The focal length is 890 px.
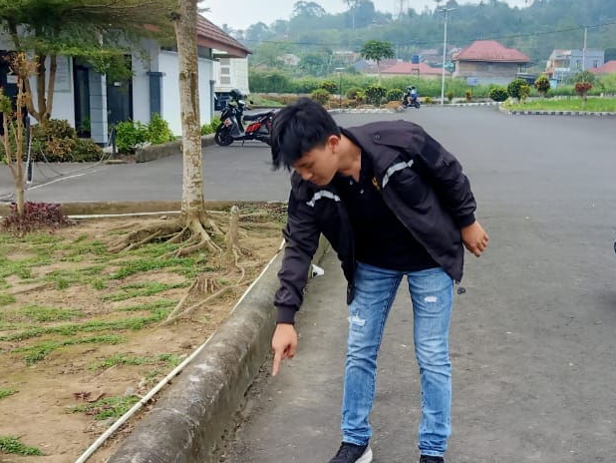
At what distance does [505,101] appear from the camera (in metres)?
62.8

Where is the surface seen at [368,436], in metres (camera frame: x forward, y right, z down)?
(3.64, 0.25, 0.85)

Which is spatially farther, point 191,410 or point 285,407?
point 285,407

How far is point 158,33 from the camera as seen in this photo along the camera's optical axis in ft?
50.8

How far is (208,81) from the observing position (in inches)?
981

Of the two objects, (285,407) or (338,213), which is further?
(285,407)

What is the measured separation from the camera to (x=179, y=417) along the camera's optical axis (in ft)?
11.7

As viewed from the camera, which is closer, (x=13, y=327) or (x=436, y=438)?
(x=436, y=438)

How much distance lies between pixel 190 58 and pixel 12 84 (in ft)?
42.3

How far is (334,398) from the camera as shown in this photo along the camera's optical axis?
177 inches

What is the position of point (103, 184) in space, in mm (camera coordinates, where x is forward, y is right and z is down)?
(13512, -2986, -688)

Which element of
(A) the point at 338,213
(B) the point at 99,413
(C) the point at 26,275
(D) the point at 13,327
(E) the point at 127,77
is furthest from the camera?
(E) the point at 127,77

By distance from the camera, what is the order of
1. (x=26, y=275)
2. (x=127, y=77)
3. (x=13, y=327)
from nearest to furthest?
1. (x=13, y=327)
2. (x=26, y=275)
3. (x=127, y=77)

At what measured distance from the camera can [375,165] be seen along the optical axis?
3190mm

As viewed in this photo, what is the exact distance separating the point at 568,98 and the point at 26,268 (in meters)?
55.4

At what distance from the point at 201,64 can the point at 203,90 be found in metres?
1.41

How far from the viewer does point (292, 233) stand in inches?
134

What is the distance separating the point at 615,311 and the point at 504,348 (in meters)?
1.27

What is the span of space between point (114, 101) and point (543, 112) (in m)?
31.9

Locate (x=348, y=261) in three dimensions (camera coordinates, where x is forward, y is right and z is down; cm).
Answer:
(347, 16, 12)

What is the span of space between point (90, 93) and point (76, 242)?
11.4m

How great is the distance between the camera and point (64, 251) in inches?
330

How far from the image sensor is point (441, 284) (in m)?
3.43
